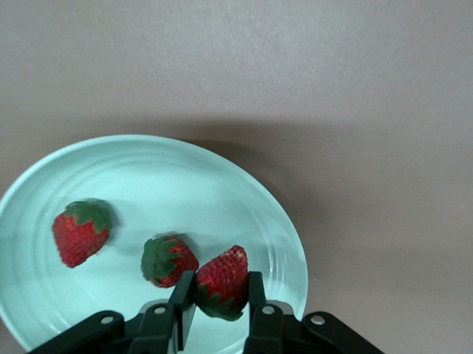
the strawberry located at (222, 278), width
(in cm)

2.6 centimetres

Could you estimate how far the plate is from the camera?
a) 27.0 centimetres b) 18.2 centimetres

b

